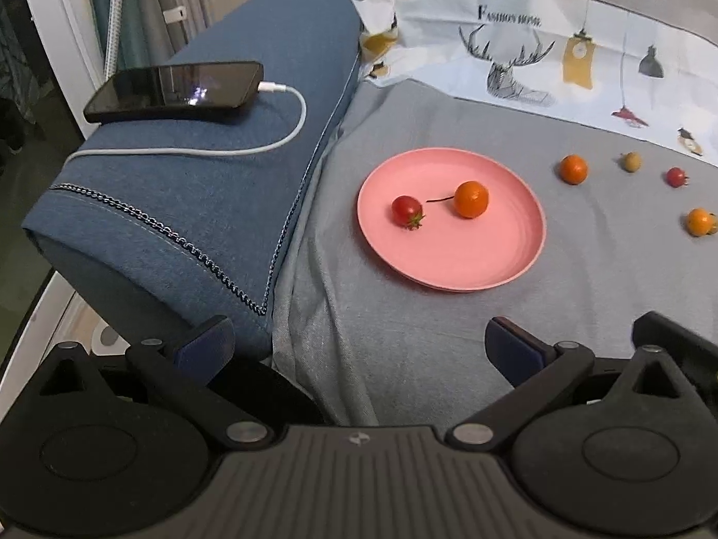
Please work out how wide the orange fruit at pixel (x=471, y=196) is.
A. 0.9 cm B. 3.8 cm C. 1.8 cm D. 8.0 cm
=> B
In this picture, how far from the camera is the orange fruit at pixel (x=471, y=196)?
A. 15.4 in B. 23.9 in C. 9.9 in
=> A
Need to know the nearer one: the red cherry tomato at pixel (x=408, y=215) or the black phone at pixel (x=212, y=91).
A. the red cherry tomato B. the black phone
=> B
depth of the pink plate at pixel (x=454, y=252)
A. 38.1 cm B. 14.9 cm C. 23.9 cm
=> A
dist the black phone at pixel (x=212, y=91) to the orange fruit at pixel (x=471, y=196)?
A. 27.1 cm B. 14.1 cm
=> A
